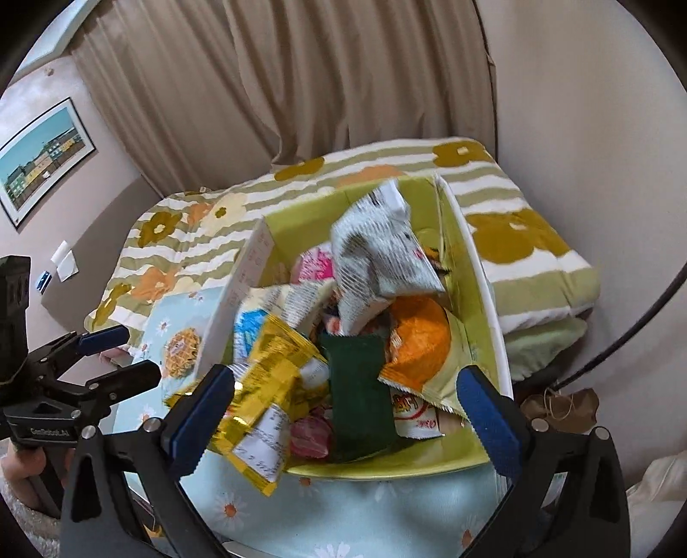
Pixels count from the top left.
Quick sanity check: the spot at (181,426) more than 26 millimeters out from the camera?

yes

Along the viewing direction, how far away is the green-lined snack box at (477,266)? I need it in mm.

187

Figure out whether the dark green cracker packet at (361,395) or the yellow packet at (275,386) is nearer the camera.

yellow packet

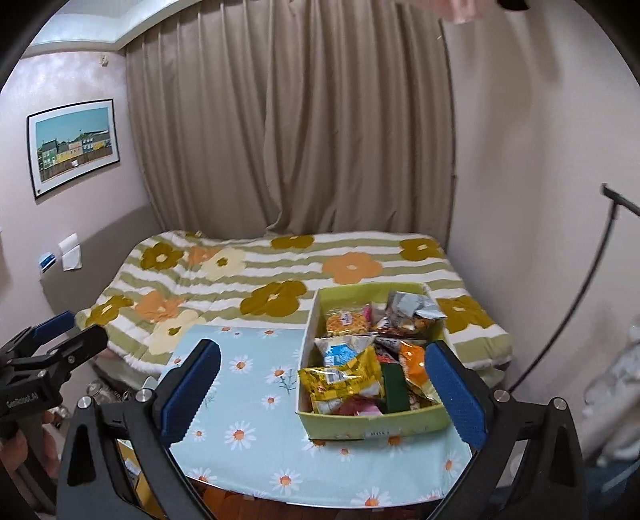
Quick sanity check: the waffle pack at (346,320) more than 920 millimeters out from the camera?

no

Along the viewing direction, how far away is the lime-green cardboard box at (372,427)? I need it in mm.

298

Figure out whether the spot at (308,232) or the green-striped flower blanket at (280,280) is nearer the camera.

green-striped flower blanket at (280,280)

